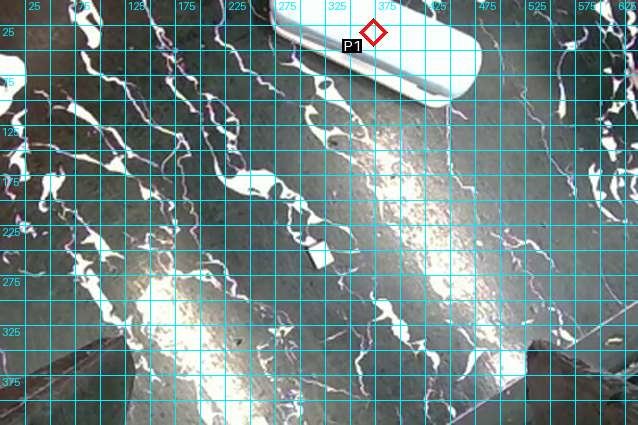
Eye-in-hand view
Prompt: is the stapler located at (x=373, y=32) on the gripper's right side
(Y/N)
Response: Y

